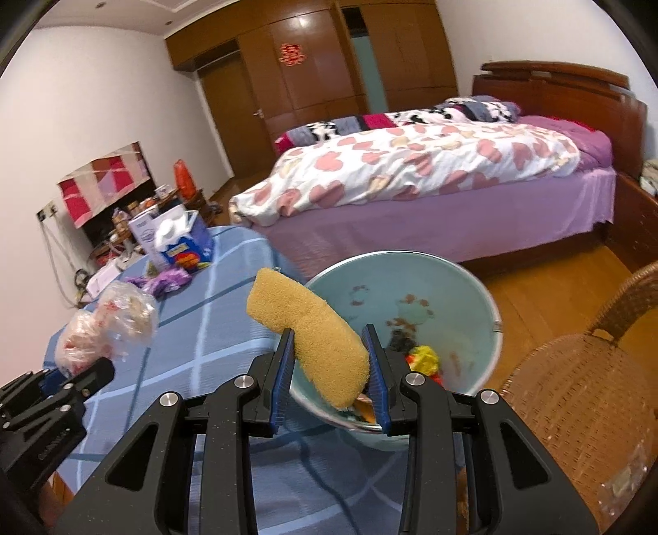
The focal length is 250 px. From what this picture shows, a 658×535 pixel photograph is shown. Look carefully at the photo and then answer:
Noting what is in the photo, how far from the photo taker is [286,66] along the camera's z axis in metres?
2.401

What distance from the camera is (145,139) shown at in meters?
1.852

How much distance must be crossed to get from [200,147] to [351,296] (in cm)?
366.3

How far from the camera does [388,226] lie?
0.816m

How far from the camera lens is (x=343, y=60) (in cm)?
235.3

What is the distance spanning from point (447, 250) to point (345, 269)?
69.0 centimetres

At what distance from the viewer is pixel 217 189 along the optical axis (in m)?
3.411

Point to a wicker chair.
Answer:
(576, 390)

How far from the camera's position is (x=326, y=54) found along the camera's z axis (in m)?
2.307

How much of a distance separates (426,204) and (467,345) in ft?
1.992

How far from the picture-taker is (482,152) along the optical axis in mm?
672

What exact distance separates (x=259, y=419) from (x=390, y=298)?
30.7cm

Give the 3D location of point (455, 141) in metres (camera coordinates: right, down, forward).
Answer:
(0.455, -0.447, 0.722)

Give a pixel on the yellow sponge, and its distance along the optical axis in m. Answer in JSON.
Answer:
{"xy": [312, 341], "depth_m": 0.112}

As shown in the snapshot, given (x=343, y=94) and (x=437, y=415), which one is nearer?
(x=437, y=415)

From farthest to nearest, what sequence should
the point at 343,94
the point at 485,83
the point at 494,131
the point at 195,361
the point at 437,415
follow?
the point at 343,94, the point at 485,83, the point at 494,131, the point at 195,361, the point at 437,415

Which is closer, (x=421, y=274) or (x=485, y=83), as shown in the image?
(x=421, y=274)

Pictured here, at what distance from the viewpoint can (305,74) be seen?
8.156 ft

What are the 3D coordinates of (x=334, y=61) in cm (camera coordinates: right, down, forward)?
(10.6, -257.8, 237.2)
